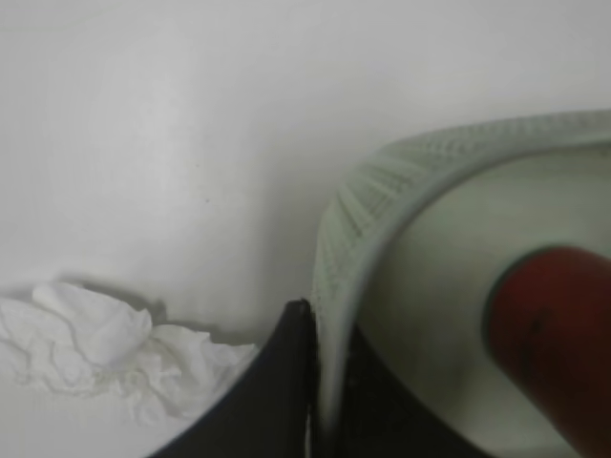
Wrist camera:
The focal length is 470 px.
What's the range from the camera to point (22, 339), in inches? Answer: 6.3 in
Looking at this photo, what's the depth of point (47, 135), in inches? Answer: 6.6 in
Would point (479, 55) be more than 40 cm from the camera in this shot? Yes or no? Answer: No
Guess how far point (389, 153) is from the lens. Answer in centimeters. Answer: 18.3 cm
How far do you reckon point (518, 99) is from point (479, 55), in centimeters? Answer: 2.4 cm
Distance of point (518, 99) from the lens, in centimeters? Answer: 18.8 cm
